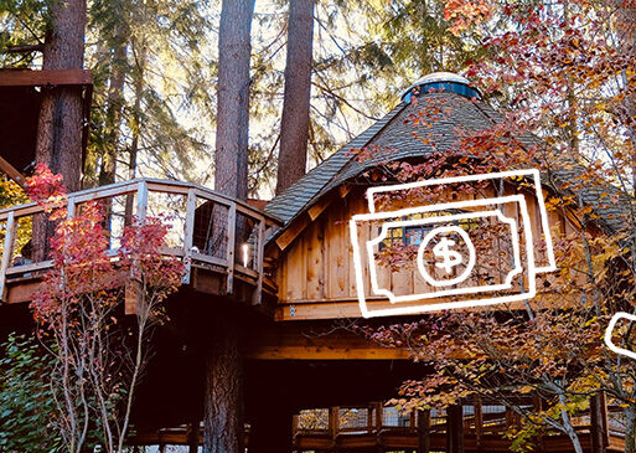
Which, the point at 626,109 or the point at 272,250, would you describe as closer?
the point at 626,109

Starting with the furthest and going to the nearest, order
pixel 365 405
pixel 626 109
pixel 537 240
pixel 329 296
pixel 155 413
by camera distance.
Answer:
pixel 365 405 → pixel 155 413 → pixel 329 296 → pixel 537 240 → pixel 626 109

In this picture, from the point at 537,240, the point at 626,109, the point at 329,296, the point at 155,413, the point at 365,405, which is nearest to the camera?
the point at 626,109

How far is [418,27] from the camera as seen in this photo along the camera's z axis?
51.6ft

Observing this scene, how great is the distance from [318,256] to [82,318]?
4061 millimetres

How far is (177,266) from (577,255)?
4.29 m

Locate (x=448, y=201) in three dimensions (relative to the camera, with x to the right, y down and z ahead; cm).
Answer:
(160, -30, 820)

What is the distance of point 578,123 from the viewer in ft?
21.1

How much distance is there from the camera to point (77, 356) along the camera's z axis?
7.77 meters

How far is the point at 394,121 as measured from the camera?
40.6ft

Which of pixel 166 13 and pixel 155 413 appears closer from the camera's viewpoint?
pixel 155 413

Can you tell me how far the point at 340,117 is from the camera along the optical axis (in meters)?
17.6

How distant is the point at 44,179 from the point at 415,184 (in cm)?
474

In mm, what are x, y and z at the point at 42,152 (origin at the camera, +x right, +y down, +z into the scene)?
(-4646, -1257, 11620)

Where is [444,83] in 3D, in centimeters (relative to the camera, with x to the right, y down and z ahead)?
(247, -279, 1309)

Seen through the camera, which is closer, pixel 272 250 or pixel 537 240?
pixel 537 240

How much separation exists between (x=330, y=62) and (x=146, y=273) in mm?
10904

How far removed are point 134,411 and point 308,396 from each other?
3.39 meters

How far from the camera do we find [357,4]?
1770 centimetres

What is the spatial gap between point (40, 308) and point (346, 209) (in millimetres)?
4772

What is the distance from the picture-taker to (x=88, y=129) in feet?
45.2

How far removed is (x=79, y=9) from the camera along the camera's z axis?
41.4 ft

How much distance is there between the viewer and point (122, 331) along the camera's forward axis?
365 inches
